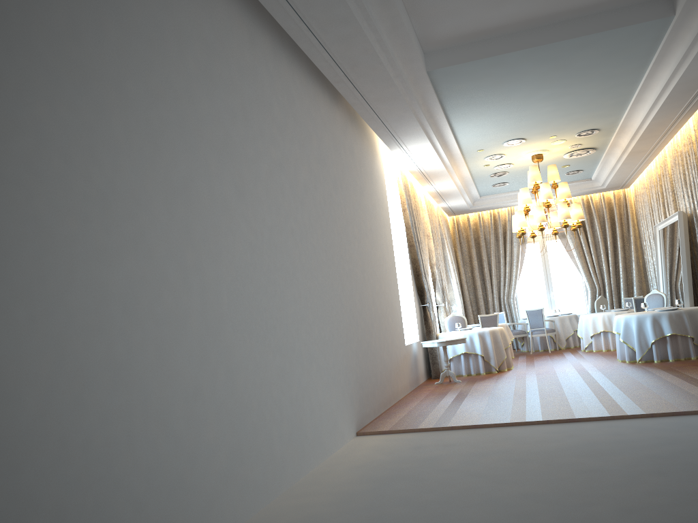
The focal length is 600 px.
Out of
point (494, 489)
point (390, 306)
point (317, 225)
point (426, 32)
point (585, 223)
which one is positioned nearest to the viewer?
point (494, 489)

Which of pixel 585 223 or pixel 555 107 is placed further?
pixel 585 223

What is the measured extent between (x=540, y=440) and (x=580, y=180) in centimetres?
1193

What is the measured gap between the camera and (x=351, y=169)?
8343 millimetres

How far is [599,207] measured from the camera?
668 inches

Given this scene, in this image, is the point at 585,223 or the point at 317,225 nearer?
the point at 317,225

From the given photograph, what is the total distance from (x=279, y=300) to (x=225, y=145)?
1414mm

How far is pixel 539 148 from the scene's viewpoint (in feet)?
40.3

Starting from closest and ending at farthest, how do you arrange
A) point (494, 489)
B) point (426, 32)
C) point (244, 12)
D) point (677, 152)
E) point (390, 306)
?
1. point (494, 489)
2. point (244, 12)
3. point (426, 32)
4. point (390, 306)
5. point (677, 152)

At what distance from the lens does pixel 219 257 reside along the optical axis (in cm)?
432

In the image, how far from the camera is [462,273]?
17.6m

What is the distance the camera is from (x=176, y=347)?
3.63m

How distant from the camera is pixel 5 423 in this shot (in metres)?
2.41

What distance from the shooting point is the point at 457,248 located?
17.8m

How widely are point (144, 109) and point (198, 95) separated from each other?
0.76 metres

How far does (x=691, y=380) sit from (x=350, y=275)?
4.66 meters

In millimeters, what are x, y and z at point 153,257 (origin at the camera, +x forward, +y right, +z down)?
(3536, -1146, -26)

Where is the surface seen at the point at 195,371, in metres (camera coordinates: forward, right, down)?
(3.80, -0.97, 0.69)

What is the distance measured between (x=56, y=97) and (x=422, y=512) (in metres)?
3.23

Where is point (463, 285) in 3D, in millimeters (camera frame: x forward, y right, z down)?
(17593, 3343, 704)

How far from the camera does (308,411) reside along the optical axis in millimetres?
5549

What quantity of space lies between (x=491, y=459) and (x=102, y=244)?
3.62m

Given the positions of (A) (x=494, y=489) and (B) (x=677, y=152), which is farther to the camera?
(B) (x=677, y=152)
